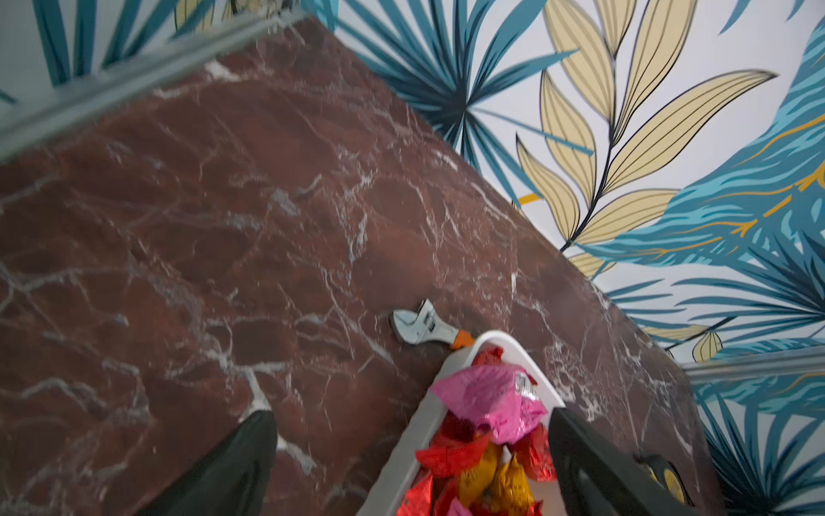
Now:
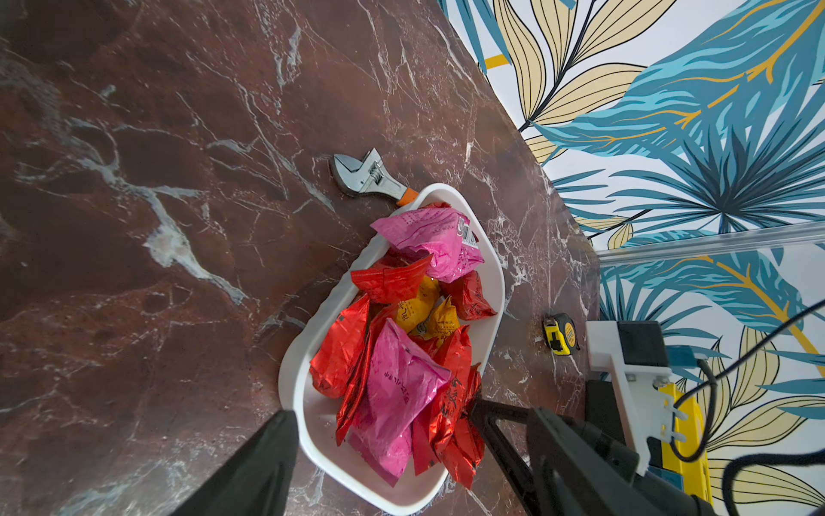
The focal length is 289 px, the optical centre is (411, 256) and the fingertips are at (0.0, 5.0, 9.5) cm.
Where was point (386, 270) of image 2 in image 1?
[449, 448]
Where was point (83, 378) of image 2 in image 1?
out of view
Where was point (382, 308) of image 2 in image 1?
[446, 484]
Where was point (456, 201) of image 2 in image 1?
[509, 346]
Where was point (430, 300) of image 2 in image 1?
[493, 457]
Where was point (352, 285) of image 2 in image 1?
[415, 461]
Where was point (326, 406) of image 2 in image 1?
out of view
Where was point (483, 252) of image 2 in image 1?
[544, 398]
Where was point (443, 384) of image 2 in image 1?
out of view
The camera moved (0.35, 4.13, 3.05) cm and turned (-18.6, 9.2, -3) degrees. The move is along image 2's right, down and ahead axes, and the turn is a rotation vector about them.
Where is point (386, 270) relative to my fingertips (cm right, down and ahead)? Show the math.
Match in image 1: (449, 448)
Lens distortion: small, but non-square pixels can throw off triangulation
Depth by eye ≈ 18.0 cm
Right of the camera = (x - centre x) · depth / focal length = (386 - 411) · 18.0 / 289 = -1.6 cm
Down from the camera = (y - centre y) · depth / focal length = (270 - 256) · 18.0 / 289 = 0.9 cm
From the fingertips = (right, down, depth) - fingertips = (-1.6, 0.9, 18.0) - (0.0, 5.0, 9.5) = (-1.6, -4.1, 8.5) cm
Between the fingers? no
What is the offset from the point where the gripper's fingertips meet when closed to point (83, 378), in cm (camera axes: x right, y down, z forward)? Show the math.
Match in image 1: out of view, so can't triangulate
Depth by eye ≈ 15.4 cm
Right of the camera ≈ -17.5 cm
Down from the camera ≈ 6.1 cm
From the fingertips = (right, down, depth) - fingertips = (-17.5, 6.1, 15.4) - (0.0, 5.0, 9.5) = (-17.5, 1.1, 5.9) cm
Between the fingers? no
